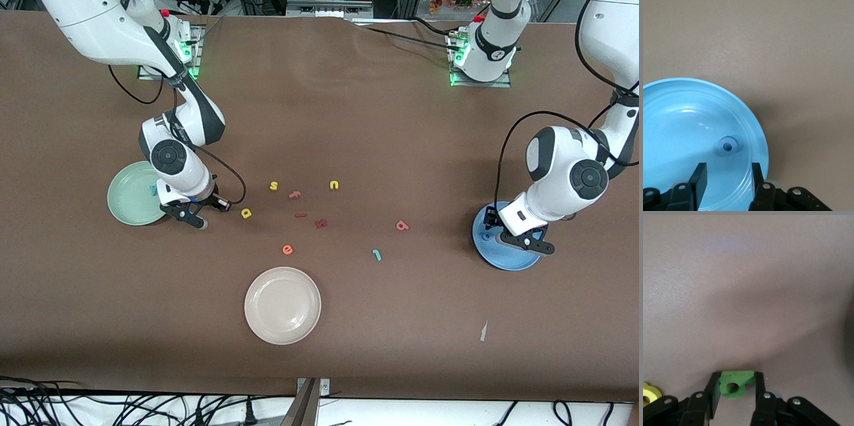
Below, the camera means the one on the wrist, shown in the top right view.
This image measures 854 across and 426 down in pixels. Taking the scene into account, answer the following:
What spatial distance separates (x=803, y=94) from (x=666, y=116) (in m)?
0.176

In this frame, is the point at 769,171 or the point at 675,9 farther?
the point at 769,171

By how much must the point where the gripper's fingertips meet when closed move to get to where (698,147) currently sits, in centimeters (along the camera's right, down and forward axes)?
(-4.4, -1.1, 5.0)

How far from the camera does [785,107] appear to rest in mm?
225

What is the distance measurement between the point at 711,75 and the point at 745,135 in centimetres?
8.6

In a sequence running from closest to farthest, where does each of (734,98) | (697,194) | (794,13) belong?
1. (697,194)
2. (734,98)
3. (794,13)

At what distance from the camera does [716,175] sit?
217 mm

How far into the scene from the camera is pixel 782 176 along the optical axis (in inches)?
9.21

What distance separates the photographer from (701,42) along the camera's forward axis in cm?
20.5

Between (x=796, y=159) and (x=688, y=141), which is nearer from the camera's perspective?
(x=688, y=141)

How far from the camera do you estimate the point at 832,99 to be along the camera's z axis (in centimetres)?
23.0

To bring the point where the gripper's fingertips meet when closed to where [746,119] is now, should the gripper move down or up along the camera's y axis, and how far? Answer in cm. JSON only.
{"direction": "up", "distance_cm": 4.7}

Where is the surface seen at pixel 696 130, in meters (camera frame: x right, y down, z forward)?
(-0.065, 0.032, 0.211)

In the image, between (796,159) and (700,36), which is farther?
(796,159)

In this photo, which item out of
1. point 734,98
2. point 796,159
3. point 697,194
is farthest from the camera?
point 796,159

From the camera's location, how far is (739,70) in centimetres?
21.4

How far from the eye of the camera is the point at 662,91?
193mm

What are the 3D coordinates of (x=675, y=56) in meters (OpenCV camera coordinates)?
(-0.089, -0.061, 0.204)

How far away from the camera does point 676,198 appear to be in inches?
3.88

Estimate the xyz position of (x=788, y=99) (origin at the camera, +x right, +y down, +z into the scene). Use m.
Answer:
(0.051, -0.008, 0.224)

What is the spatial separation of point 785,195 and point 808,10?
0.209 m

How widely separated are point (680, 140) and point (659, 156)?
34mm

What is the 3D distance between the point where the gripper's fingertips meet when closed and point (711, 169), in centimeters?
6.4

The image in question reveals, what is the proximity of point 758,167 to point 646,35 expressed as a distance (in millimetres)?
197

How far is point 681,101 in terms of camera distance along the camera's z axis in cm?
20.3

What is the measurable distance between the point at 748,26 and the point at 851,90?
0.158 m

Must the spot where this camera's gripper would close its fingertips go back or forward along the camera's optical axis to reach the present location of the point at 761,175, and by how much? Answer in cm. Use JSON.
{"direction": "back", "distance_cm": 2.7}
